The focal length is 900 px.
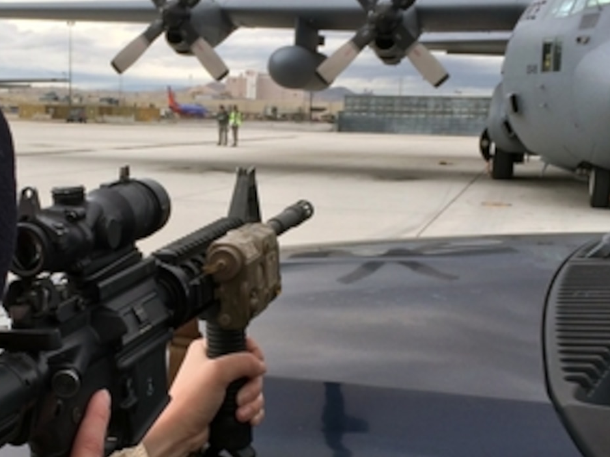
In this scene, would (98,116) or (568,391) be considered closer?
(568,391)

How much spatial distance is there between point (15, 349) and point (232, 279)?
1.85ft

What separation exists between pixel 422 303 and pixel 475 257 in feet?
2.35

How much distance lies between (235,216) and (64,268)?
2.43 ft

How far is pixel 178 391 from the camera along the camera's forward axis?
71.5 inches

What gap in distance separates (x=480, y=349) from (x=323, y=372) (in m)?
0.39

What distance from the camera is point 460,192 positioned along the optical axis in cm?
1690

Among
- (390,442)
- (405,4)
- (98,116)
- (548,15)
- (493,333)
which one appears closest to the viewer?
(390,442)

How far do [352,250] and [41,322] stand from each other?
233cm

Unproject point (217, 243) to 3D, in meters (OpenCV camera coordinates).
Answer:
(-0.18, 0.03, 1.87)

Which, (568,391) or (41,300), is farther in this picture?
(568,391)

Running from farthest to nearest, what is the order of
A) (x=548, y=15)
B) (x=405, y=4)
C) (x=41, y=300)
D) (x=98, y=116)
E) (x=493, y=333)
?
1. (x=98, y=116)
2. (x=405, y=4)
3. (x=548, y=15)
4. (x=493, y=333)
5. (x=41, y=300)

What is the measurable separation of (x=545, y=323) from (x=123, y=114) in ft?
235

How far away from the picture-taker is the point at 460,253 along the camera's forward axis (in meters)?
3.36

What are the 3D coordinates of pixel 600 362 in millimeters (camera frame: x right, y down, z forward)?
(637, 296, 2061)

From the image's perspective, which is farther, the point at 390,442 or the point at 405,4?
the point at 405,4

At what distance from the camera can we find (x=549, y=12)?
14.3 metres

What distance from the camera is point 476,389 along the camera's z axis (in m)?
1.92

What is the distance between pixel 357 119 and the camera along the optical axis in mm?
53208

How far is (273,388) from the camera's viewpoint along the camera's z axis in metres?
2.03

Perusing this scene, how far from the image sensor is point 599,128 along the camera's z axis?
42.5ft

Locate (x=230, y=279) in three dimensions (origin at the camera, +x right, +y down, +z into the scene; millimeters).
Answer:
(-152, 103, 1835)

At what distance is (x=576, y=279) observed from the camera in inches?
107
